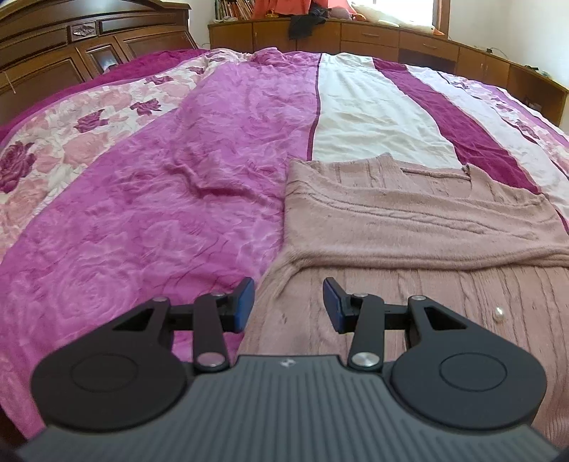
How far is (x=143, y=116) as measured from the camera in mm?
550

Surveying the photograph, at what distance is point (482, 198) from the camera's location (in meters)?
0.34

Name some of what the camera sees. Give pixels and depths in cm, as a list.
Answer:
- sweater (408, 227): 26.5 cm

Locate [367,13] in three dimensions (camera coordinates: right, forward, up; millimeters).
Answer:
(745, 1863, 1954)

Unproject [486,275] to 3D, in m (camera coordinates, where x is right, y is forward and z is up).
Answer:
(0.209, 0.218, -0.060)

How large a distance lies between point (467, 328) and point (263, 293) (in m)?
0.17

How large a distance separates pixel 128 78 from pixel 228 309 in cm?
92.9

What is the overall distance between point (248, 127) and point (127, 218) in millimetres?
298

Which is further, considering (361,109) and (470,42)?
(470,42)

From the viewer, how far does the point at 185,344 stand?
17.7 cm

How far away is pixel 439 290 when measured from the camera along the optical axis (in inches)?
8.29

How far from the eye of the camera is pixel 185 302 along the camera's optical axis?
0.684 ft

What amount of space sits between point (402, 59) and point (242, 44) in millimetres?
1464

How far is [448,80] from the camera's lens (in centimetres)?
104.4

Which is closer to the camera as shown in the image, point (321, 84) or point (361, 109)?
point (361, 109)

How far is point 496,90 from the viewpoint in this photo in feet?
3.44

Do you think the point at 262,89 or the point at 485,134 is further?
the point at 262,89

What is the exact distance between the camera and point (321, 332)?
0.627 ft
